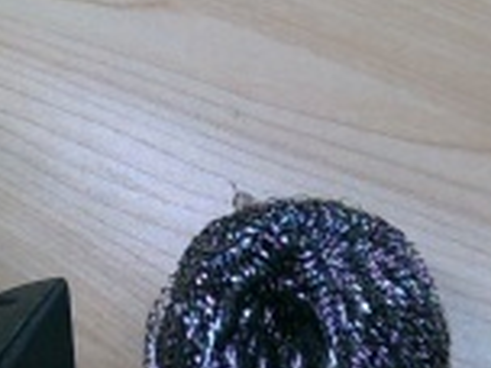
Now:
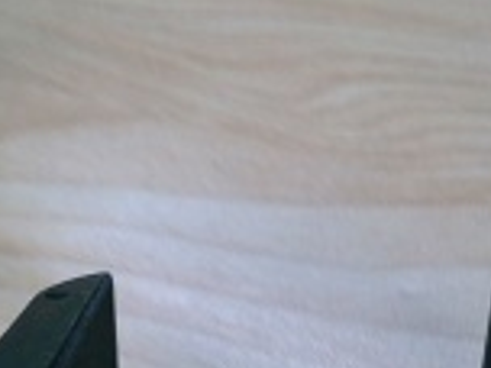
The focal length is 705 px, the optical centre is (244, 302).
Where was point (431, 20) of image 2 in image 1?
out of view
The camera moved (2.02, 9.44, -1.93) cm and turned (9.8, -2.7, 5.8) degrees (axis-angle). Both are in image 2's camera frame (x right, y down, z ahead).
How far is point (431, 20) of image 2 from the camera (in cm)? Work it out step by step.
Match in image 1: out of view, so can't triangulate
Depth by eye: about 18.0 cm
